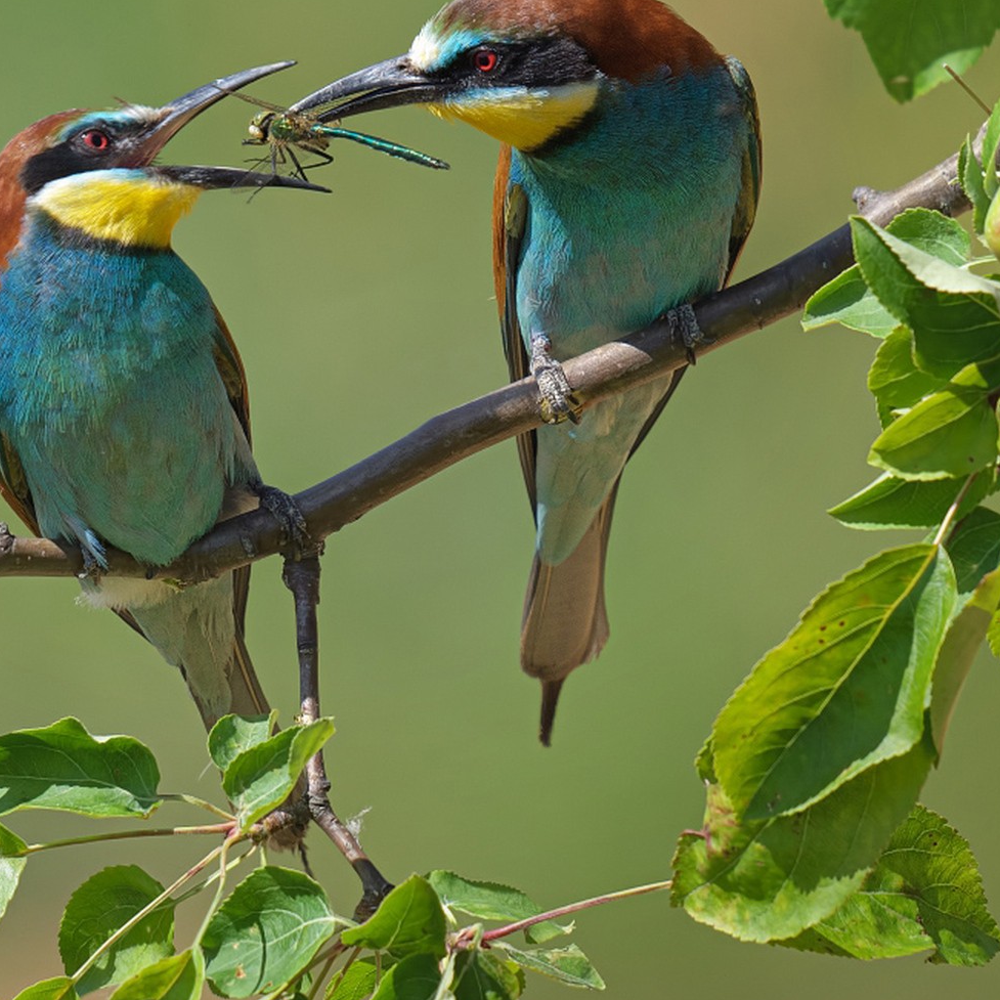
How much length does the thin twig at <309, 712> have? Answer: approx. 102 millimetres
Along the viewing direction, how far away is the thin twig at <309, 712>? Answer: approx. 635 millimetres
